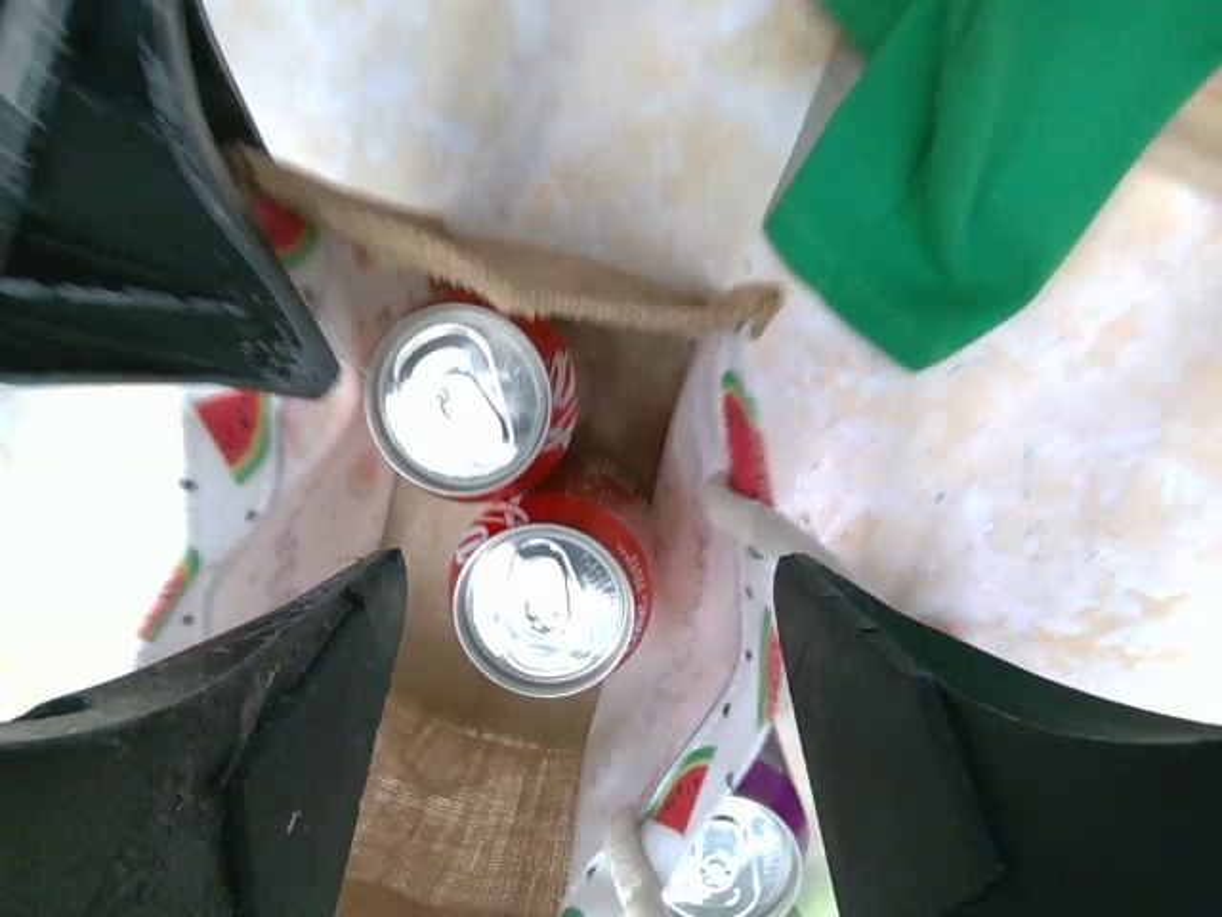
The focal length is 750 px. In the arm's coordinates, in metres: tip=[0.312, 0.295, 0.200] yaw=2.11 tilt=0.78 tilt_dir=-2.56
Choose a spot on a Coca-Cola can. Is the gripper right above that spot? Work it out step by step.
Coca-Cola can: at (468, 386)
Spot straight below the gripper: (606, 501)
Offset right in the image ≈ -0.039 m
Offset up in the image ≈ 0.035 m
Image right, in the arm's axes = (cos(yaw), sin(yaw)) = (cos(2.11), sin(2.11)) = (-0.513, 0.858)
Image up, in the arm's axes = (-sin(yaw), cos(yaw)) = (-0.858, -0.513)
Move = offset right × image right + offset up × image up = -0.039 × (-0.513, 0.858) + 0.035 × (-0.858, -0.513) = (-0.010, -0.051) m
Goal = tip + move = (0.312, 0.295) + (-0.010, -0.051) = (0.302, 0.244) m
Length of the move = √((-0.010)² + (-0.051)²) = 0.052 m
Lined up (within 0.02 m)? 0.052 ≥ 0.02, so no
